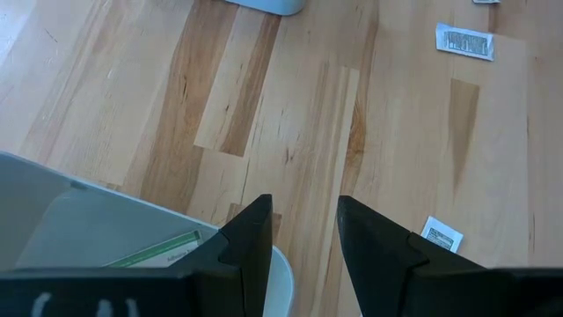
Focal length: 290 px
Judging from the image, the small white packet near (460, 40) is about 6.6 cm long.
In this photo, of the small white packet near (460, 40) and the green-white strip, the more distant one is the small white packet.
